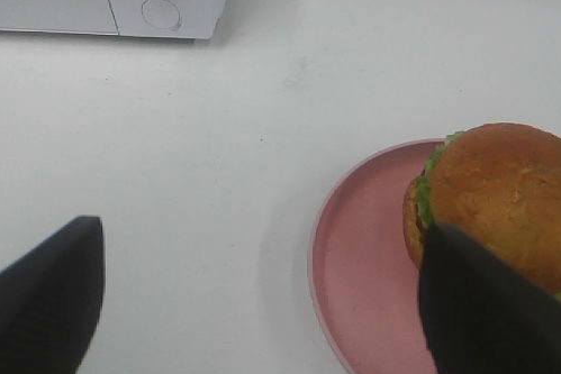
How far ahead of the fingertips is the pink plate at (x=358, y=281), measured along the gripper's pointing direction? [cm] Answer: 20.8 cm.
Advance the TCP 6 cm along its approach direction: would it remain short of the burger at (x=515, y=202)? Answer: Yes.
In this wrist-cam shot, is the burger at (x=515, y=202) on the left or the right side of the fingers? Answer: Right.
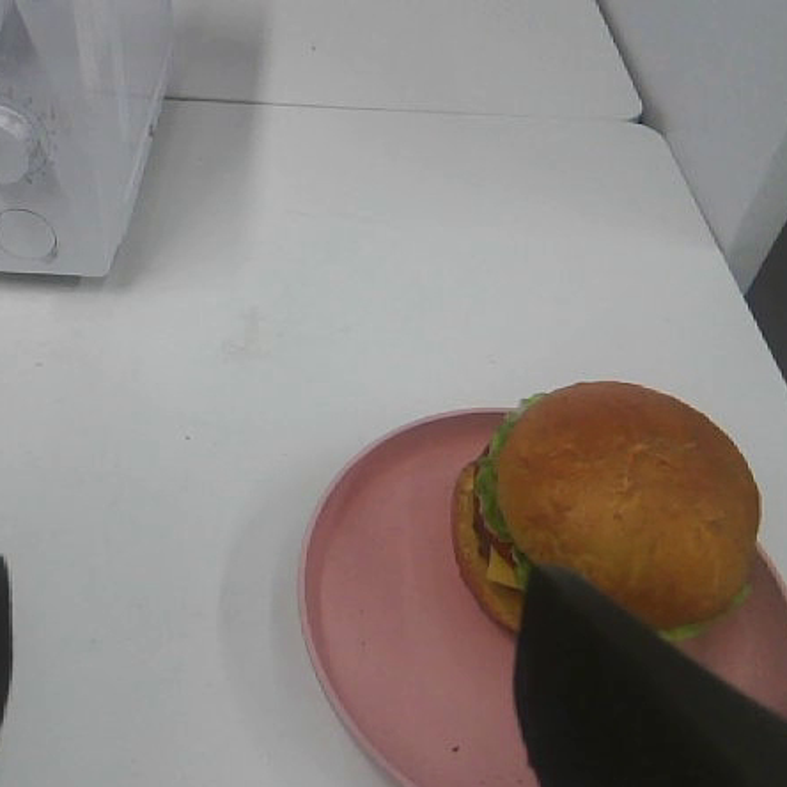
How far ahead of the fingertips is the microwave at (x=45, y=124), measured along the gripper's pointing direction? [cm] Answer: 37.6 cm.
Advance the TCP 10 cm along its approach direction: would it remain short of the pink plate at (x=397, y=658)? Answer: Yes.
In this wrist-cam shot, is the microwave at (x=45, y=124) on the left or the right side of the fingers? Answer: Left.
